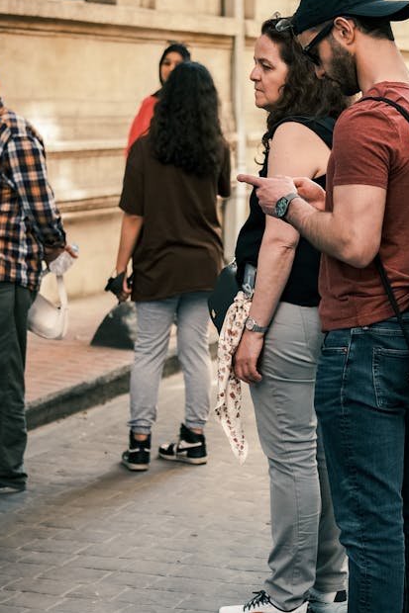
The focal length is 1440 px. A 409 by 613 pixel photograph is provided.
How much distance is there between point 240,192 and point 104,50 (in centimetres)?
221

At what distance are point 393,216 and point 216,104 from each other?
10.2ft

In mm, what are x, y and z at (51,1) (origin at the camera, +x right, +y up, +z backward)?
(-1151, 2309, -10927)

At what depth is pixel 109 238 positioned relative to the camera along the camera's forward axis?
12.0 metres

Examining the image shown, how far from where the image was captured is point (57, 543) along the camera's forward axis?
589cm

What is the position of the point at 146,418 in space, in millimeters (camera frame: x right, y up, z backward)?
(-283, -546, -7024)

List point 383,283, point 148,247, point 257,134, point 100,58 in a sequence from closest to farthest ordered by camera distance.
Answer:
1. point 383,283
2. point 148,247
3. point 100,58
4. point 257,134

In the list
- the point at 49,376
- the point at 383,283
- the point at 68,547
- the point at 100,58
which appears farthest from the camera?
the point at 100,58

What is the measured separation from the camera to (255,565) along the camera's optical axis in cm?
560

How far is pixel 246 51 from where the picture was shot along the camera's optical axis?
13.9 m

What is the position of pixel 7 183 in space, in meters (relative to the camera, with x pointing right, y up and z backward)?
(-0.89, 0.56, -6.53)

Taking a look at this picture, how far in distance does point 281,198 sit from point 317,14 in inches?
20.5

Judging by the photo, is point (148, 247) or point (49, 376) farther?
point (49, 376)

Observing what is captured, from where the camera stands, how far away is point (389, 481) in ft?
13.0

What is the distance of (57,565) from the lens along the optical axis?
561cm

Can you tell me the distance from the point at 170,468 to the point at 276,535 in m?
2.34

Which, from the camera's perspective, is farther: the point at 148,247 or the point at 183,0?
the point at 183,0

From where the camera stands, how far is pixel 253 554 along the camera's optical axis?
5.74 m

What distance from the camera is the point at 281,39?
4.69 meters

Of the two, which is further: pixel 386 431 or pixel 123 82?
pixel 123 82

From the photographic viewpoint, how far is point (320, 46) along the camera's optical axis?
3.96 metres

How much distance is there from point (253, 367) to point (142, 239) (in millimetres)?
2475

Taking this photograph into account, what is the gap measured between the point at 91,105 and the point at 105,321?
2686 mm
